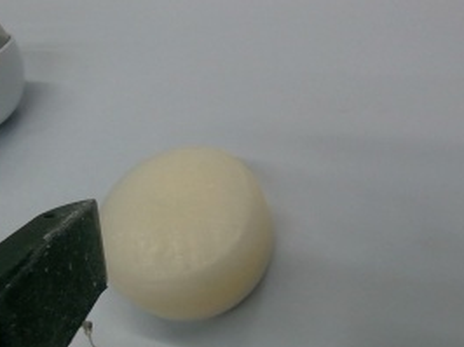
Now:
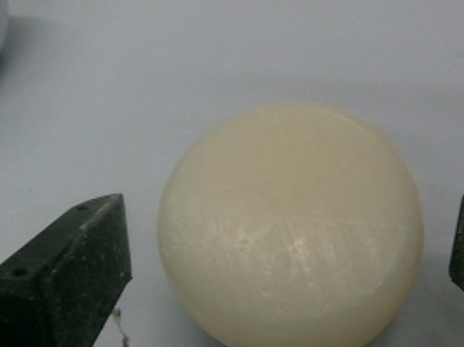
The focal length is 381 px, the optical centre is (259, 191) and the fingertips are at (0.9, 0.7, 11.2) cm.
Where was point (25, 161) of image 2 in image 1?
[26, 188]
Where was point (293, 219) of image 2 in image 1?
[174, 219]
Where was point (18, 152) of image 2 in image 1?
[22, 182]
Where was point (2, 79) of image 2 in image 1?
[17, 128]
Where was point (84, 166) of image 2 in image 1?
[67, 192]
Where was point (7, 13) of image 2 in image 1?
[24, 79]
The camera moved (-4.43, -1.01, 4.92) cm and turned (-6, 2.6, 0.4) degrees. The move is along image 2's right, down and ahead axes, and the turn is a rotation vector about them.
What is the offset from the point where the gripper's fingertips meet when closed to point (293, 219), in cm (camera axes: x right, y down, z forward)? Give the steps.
Same point in image 1: (174, 219)
Lens distortion: small
Without the rotation = (174, 219) rotated by (6, -2.6, -0.4) degrees = (156, 180)
Shift in x = 156 - 293 = -137 px
Pixels from centre = 156 - 259 = -103 px
Depth = (focal length * move right - pixels from centre * move ahead) / shift = (381 * (-4.43) - (-103) * 4.92) / (-137) = (-1687.83 - (-506.76)) / (-137) = -1181.07 / (-137) = 8.6 cm
Right of the camera = (x - centre x) * depth / focal length = (293 - 259) * 8.6 / 381 = 0.8 cm
Down from the camera = (y - centre y) * depth / focal length = (219 - 191) * 8.6 / 381 = 0.6 cm
From the fingertips = (right, down, depth) - fingertips = (0.8, 0.6, 8.6) - (0.9, 0.7, 11.2) = (-0.1, -0.1, -2.6) cm
Between the fingers? yes
